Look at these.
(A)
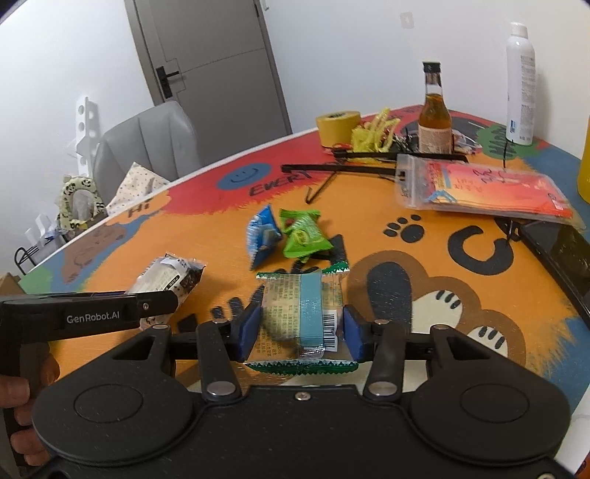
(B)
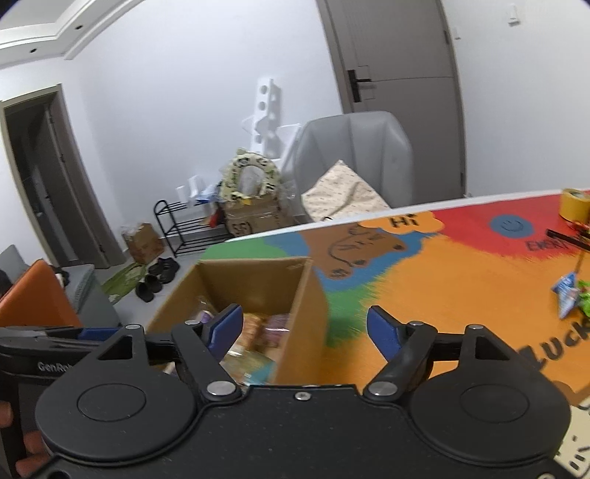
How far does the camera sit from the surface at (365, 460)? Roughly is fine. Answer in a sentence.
The surface at (365, 460) sits 4 cm from the camera.

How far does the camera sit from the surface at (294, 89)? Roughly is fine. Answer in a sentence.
The distance from the camera to the surface at (294, 89) is 169 cm.

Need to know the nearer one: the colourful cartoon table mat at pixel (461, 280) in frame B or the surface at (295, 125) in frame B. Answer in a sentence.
The colourful cartoon table mat at pixel (461, 280) in frame B and the surface at (295, 125) in frame B differ in depth, and the closer of them is the colourful cartoon table mat at pixel (461, 280) in frame B.

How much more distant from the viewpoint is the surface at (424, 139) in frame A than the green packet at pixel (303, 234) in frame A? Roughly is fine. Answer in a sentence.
The extra depth of the surface at (424, 139) in frame A over the green packet at pixel (303, 234) in frame A is 10 cm.

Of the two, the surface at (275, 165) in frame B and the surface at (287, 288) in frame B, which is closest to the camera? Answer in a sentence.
Comparing the surface at (275, 165) in frame B with the surface at (287, 288) in frame B, the nearer to the camera is the surface at (287, 288) in frame B.

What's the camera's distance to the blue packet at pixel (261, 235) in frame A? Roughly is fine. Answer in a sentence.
From the lens, the blue packet at pixel (261, 235) in frame A is about 25 cm away.

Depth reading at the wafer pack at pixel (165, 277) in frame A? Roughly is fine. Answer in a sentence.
Seen from the camera, the wafer pack at pixel (165, 277) in frame A lies at a depth of 21 cm.

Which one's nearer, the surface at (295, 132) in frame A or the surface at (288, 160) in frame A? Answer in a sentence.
Of the two, the surface at (295, 132) in frame A and the surface at (288, 160) in frame A, the one nearest the camera is the surface at (288, 160) in frame A.

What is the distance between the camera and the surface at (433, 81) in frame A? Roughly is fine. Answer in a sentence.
The surface at (433, 81) in frame A is at a depth of 30 cm.

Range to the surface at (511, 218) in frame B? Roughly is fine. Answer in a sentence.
The distance between the camera and the surface at (511, 218) in frame B comes out to 43 cm.

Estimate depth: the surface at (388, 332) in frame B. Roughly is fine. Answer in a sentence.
The range from the camera to the surface at (388, 332) in frame B is 10 cm.

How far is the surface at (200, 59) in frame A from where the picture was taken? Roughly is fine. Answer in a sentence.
The z-distance from the camera to the surface at (200, 59) in frame A is 145 cm.

